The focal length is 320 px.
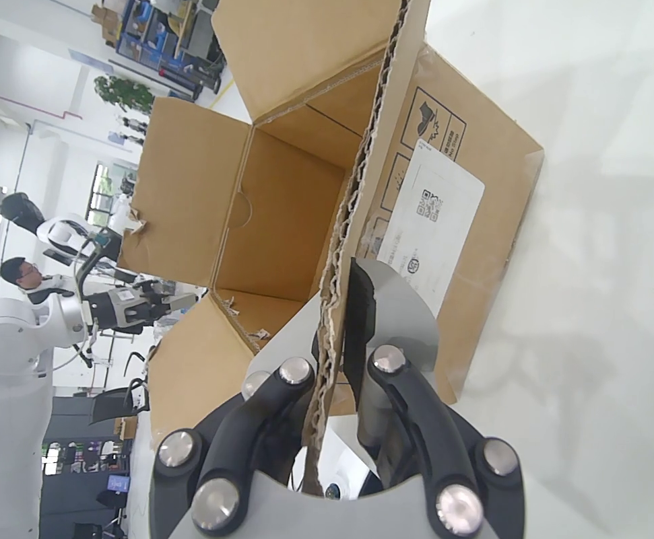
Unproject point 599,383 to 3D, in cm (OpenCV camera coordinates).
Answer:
(14.8, 6.2, 15.8)

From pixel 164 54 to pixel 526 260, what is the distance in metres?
5.852

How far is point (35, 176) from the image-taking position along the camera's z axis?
505.7cm

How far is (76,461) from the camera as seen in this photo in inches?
147.05

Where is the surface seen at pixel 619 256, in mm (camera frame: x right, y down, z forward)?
(167, -8, 169)

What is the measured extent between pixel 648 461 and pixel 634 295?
3.29 inches

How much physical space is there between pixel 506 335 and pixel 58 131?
6996 millimetres

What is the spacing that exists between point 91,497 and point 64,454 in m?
0.651

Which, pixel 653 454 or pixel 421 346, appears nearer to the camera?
pixel 421 346

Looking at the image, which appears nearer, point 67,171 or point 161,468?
point 161,468

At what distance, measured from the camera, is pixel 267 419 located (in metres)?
0.070

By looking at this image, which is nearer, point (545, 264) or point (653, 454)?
point (653, 454)

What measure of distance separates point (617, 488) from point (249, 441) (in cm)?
18.8

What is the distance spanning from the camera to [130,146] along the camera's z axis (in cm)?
559.8

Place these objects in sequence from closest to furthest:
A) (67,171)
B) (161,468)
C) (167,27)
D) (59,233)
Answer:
(161,468), (59,233), (167,27), (67,171)

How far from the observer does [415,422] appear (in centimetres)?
6.6

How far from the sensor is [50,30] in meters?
4.396

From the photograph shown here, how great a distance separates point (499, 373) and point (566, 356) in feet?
0.148

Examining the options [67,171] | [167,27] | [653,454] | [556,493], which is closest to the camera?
[653,454]

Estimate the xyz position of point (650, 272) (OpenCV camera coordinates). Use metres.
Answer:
(0.172, 0.001, 0.154)

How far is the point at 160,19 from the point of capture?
14.501ft

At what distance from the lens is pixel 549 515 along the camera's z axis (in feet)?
0.512

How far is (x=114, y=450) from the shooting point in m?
3.890
